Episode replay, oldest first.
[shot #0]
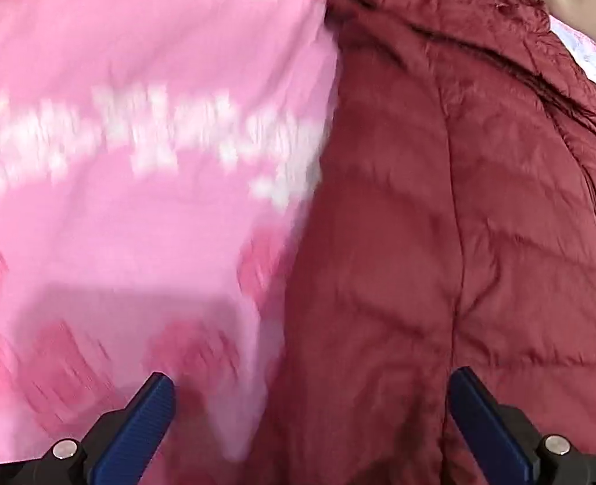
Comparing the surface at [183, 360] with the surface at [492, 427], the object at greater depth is the surface at [183, 360].
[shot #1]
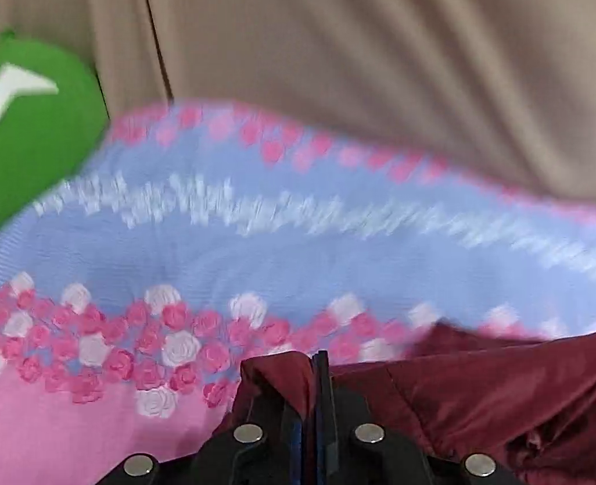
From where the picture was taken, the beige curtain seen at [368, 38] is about 0.397 metres away.
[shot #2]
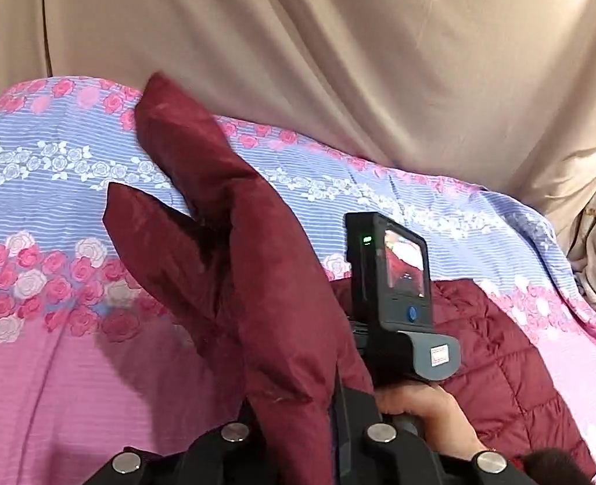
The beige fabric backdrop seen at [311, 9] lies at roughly 0.430 metres from the camera.
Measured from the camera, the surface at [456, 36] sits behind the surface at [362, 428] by 0.389 metres.
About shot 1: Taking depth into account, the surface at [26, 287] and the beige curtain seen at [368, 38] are 0.504 metres apart.
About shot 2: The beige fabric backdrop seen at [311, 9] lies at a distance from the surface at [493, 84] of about 0.362 metres.
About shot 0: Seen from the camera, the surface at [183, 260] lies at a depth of 0.130 metres.
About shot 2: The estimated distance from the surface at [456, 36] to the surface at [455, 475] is 0.603 metres.
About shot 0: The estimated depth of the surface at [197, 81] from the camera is 0.177 metres.
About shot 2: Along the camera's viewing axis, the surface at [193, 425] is 0.234 metres out.
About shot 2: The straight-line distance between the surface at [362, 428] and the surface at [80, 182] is 0.444 metres.
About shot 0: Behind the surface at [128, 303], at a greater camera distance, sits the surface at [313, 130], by 0.057 metres.
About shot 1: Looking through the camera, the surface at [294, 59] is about 0.434 metres away.
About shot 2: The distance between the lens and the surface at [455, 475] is 0.063 metres.
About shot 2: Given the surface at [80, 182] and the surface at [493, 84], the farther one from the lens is the surface at [493, 84].
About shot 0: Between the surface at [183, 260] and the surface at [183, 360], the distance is 0.037 metres.
